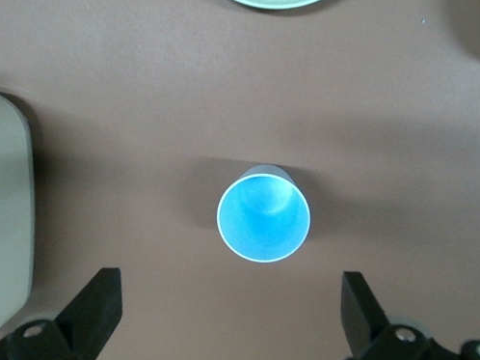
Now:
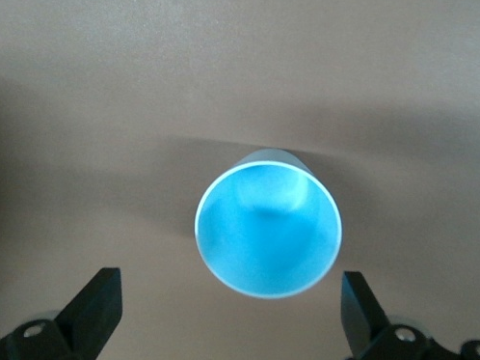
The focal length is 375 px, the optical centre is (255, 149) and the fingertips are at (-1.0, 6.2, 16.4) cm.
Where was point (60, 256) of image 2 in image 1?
[112, 243]
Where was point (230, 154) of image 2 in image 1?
[237, 169]
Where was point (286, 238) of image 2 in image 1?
[277, 226]
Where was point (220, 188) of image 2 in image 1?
[232, 193]
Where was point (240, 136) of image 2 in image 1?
[244, 155]
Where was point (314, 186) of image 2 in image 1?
[294, 191]
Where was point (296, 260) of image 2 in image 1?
[283, 239]
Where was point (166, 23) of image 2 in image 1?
[192, 78]
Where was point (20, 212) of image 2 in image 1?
[83, 211]
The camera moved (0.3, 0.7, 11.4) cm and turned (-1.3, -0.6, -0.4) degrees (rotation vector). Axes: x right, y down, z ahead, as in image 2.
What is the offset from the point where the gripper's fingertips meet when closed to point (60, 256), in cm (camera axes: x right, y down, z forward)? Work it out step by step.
Same point in image 1: (112, 243)
Lens distortion: small
Corrected for the turn = (112, 243) rotated by (1.3, 0.6, 0.4) degrees = (117, 233)
Parallax in x = 117 - 60 = 57 px
Pixels from centre = 117 - 255 = -138 px
Depth = (focal length * move right - pixels from centre * move ahead) / parallax = (375 * 0.3 - (-138) * 11.4) / 57 = (112.5 - (-1573.2)) / 57 = 1685.7 / 57 = 29.6 cm
Right of the camera: about -15.6 cm
Down from the camera: about 8.5 cm
From the fingertips = (right, down, depth) - fingertips = (-15.6, 8.5, 29.6) - (-1.0, 6.2, 16.4) = (-14.6, 2.3, 13.2) cm
Would the fingertips close on that exact spot? no
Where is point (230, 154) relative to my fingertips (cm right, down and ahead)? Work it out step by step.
Same point in image 1: (237, 169)
Lens distortion: small, but there's too little parallax to triangulate reliably
Estimated depth: about 27.5 cm
Right of the camera = (x - centre x) * depth / focal length = (230 - 255) * 27.5 / 375 = -1.8 cm
Down from the camera = (y - centre y) * depth / focal length = (154 - 149) * 27.5 / 375 = 0.4 cm
From the fingertips = (right, down, depth) - fingertips = (-1.8, 0.4, 27.5) - (-1.0, 6.2, 16.4) = (-0.8, -5.8, 11.1) cm
Would the fingertips close on that exact spot? no
